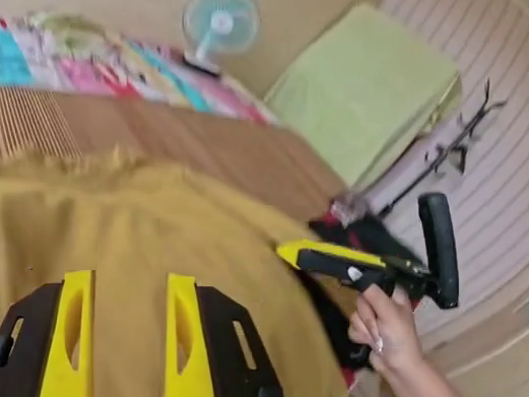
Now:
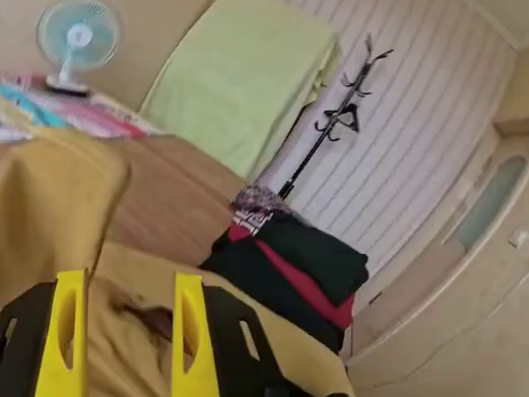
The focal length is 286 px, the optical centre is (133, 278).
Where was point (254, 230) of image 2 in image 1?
[344, 224]
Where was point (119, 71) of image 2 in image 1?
[252, 61]
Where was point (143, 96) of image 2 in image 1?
[268, 88]
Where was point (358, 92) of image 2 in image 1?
[470, 136]
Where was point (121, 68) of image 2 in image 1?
[251, 57]
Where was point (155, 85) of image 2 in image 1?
[281, 80]
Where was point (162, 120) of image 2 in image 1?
[284, 113]
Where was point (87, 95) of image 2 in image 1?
[219, 77]
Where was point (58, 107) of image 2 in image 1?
[193, 81]
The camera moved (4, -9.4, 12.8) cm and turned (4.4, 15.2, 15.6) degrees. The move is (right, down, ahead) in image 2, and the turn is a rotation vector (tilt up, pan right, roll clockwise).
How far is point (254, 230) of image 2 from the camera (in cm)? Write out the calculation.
In image 1: (344, 224)
Lens distortion: too large to triangulate
Depth ≈ 58.4 cm
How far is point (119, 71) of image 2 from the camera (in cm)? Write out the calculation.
In image 1: (252, 61)
Lens distortion: too large to triangulate
Depth ≈ 153.6 cm
